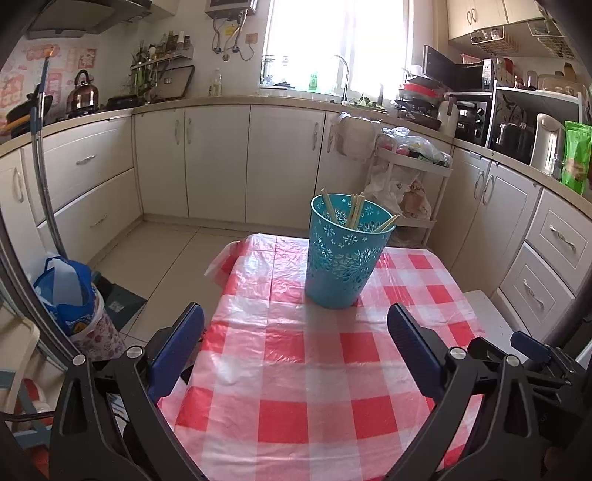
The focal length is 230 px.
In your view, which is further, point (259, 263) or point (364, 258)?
point (259, 263)

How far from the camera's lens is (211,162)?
1.121 meters

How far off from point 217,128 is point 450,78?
1586mm

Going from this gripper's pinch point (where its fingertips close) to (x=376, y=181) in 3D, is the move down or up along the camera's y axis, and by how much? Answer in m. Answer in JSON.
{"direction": "up", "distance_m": 0.302}

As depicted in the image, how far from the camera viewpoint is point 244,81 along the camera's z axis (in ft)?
4.259

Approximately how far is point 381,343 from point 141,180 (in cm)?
149.1

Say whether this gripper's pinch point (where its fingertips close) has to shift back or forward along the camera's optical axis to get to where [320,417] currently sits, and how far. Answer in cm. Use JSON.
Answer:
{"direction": "forward", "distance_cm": 7.4}

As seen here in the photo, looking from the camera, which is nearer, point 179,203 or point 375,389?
point 375,389

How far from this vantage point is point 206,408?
19.1cm

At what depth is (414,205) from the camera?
104.4 centimetres

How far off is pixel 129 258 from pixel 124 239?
0.224 meters

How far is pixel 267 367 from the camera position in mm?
259

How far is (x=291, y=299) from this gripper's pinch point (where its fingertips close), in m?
0.253

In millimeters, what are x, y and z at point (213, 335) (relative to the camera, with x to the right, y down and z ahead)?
(-114, 133, 287)

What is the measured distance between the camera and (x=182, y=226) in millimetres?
1331

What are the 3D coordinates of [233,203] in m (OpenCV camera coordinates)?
(-0.345, -0.211, 1.250)

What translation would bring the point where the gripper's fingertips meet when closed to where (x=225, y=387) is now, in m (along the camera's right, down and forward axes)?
(-0.082, 0.140, 0.091)

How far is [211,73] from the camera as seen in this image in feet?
4.071

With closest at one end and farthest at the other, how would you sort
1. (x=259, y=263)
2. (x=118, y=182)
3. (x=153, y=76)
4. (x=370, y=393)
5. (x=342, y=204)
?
1. (x=370, y=393)
2. (x=342, y=204)
3. (x=259, y=263)
4. (x=118, y=182)
5. (x=153, y=76)

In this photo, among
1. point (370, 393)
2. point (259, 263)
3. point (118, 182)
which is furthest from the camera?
point (118, 182)

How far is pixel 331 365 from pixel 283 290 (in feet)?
0.525

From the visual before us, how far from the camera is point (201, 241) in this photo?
4.048 ft

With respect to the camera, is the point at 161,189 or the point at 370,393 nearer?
the point at 370,393

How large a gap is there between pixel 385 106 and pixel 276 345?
1.633m

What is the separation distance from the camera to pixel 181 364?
0.271ft

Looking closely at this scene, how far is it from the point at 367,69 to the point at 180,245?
176.5cm

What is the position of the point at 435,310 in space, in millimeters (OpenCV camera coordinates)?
(275, 137, 369)
